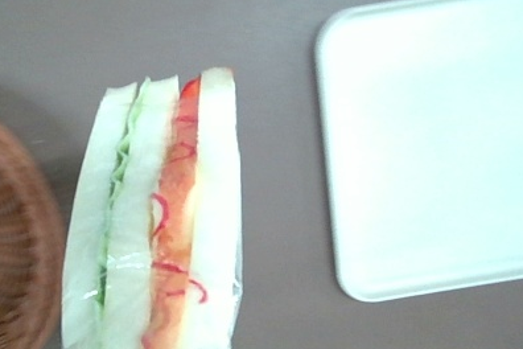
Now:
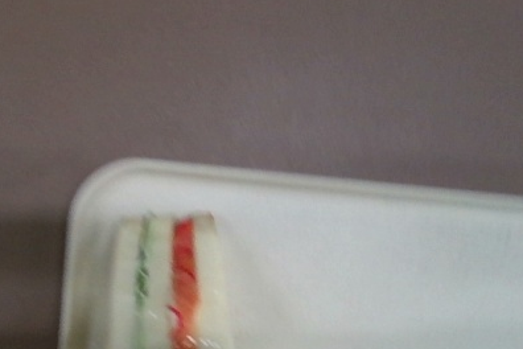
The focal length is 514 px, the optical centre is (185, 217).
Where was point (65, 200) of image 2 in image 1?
[308, 48]
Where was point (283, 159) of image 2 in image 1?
out of view
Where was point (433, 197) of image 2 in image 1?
out of view
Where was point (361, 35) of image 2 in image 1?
out of view
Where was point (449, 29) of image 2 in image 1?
out of view
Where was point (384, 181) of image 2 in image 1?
out of view
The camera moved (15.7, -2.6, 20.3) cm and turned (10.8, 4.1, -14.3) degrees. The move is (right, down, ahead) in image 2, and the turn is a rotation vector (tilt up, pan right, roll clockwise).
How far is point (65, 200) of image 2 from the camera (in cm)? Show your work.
In image 1: (308, 48)
Lens distortion: small
Without the rotation = (308, 48) rotated by (-10.8, -4.1, 14.3) degrees = (290, 180)
Parallax in x = 290 − 65 = 225 px
Pixels from centre = 290 − 185 = 105 px
Depth = (focal length × move right − pixels from centre × move ahead) ÷ parallax = (514 × 15.7 − 105 × 20.3) ÷ 225 = (8069.8 − 2131.5) ÷ 225 = 5938.3 ÷ 225 = 26.4 cm
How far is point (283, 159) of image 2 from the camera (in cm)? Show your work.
In image 1: out of view, so can't triangulate
Estimated depth ≈ 26.5 cm
